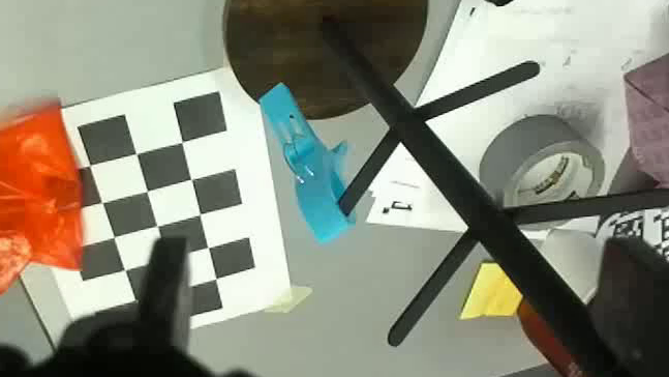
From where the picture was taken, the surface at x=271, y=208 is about 713 mm away.
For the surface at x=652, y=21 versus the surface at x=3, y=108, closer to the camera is the surface at x=3, y=108.
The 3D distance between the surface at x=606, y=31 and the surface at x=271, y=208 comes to 339 mm.
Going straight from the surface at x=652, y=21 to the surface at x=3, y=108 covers 568 mm.
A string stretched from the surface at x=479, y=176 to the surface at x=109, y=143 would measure 360 mm.
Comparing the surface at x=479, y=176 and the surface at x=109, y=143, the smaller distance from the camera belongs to the surface at x=109, y=143.
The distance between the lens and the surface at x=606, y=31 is 705 mm.
